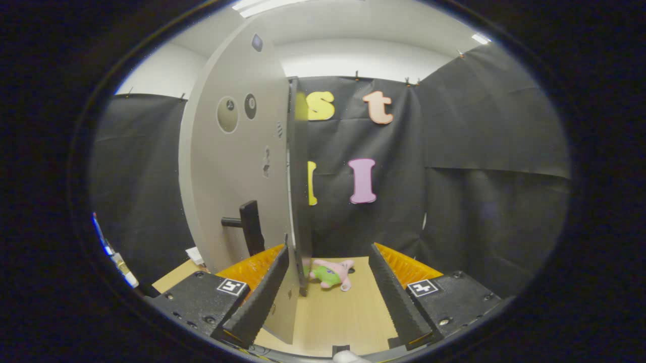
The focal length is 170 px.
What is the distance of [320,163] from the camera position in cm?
100.5

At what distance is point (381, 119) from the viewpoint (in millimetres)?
952

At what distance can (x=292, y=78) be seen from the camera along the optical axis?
41.3 centimetres

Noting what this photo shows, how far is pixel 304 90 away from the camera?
948 mm

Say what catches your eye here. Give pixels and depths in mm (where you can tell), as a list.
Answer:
- handle (250, 227)
- patrick star plush (333, 274): 688 mm
- floor (333, 317)
- door (237, 171)

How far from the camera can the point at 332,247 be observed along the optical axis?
1080 mm

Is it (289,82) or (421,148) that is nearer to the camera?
(289,82)

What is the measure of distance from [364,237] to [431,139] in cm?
87.8

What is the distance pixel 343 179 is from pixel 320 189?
0.159 meters

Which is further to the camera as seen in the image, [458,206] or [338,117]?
[338,117]

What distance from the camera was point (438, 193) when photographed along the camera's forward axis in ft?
2.899

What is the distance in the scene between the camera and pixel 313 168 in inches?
39.78

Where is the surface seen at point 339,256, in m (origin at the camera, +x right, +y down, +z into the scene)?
(0.086, 0.561, 1.092)

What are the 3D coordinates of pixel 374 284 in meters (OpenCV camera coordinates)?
(0.233, 0.557, 0.676)

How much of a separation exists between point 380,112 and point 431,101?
38.7 cm

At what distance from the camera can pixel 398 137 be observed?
96.6 cm

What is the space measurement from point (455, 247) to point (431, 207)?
0.359m

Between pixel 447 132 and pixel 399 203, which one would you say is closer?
pixel 447 132
